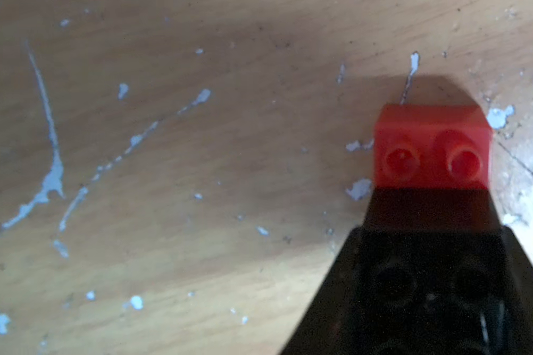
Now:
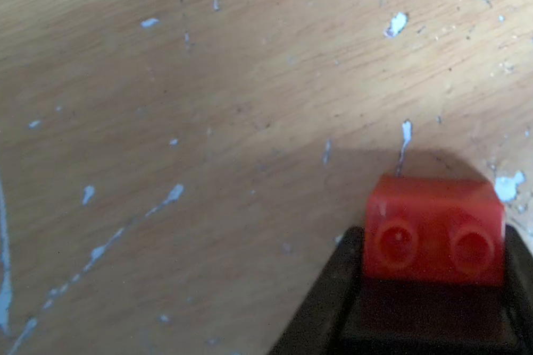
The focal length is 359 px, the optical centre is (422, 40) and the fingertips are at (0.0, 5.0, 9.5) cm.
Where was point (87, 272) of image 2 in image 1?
[128, 155]
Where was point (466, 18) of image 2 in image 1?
out of view
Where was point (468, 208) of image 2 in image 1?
[463, 133]
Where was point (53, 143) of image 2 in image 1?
[86, 42]
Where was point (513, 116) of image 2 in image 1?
[511, 58]
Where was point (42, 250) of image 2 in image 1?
[86, 134]
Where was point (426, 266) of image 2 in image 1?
[426, 177]
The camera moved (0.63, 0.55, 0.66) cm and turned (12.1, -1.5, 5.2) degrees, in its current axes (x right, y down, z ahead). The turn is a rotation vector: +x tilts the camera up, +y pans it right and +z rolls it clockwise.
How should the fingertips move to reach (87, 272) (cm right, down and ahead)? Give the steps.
Match in image 1: (128, 155)
Lens distortion: small
Corrected for the turn = (128, 155) rotated by (-12.1, 1.5, -5.2) degrees = (130, 272)
Disparity in x = 130 - 87 = 43 px
Pixels from centre = 130 - 422 = -292 px
Depth = (focal length · move right - pixels from centre · move ahead) / disparity = (359 · 0.63 - (-292) · 0.66) / 43 = (226.17 - (-192.72)) / 43 = 418.89 / 43 = 9.7 cm
Right of the camera ≈ -9.2 cm
Down from the camera ≈ 5.9 cm
Offset = (right, down, depth) - fingertips = (-9.2, 5.9, 9.7) - (0.0, 5.0, 9.5) = (-9.2, 0.9, 0.2) cm
If I closed now, would that point be between the fingertips? no
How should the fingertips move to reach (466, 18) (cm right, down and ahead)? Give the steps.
Match in image 1: out of view, so can't triangulate
Depth by eye ≈ 10.3 cm
Right of the camera = (x - centre x) · depth / focal length = (466 - 422) · 10.3 / 359 = 1.3 cm
Down from the camera = (y - centre y) · depth / focal length = (18 - 40) · 10.3 / 359 = -0.6 cm
Offset = (right, down, depth) - fingertips = (1.3, -0.6, 10.3) - (0.0, 5.0, 9.5) = (1.3, -5.6, 0.8) cm
If I closed now, would that point be between the fingertips? no
